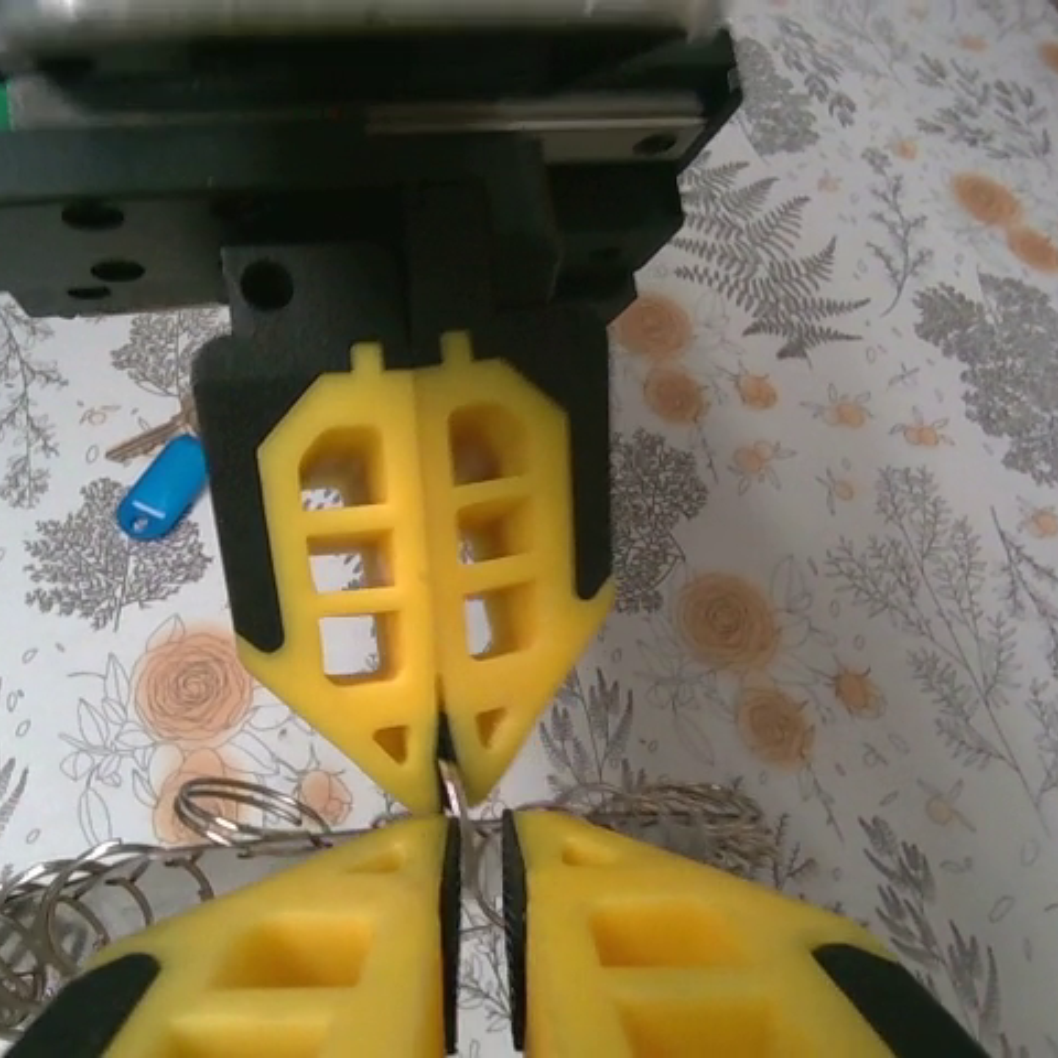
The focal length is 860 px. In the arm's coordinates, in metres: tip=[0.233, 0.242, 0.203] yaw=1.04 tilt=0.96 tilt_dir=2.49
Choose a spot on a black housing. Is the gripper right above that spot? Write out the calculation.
Black housing: at (422, 199)
Going straight down, the gripper lands at: (375, 957)
Gap right in the image ~ -0.011 m, after correcting for the viewing angle (in raw pixels, the point is right of the landing spot)
Gap up in the image ~ 0.070 m
Image right, in the arm's axes = (cos(yaw), sin(yaw)) = (cos(1.04), sin(1.04)) = (0.506, 0.862)
Image up, in the arm's axes = (-sin(yaw), cos(yaw)) = (-0.862, 0.506)
Move = gap right * image right + gap up * image up = -0.011 * (0.506, 0.862) + 0.070 * (-0.862, 0.506) = (-0.066, 0.026) m
Goal = tip + move = (0.233, 0.242) + (-0.066, 0.026) = (0.167, 0.268) m
Distance to move = sqrt((-0.066)**2 + 0.026**2) = 0.071 m
Lined up (within 0.02 m)? 0.071 >= 0.02, so no
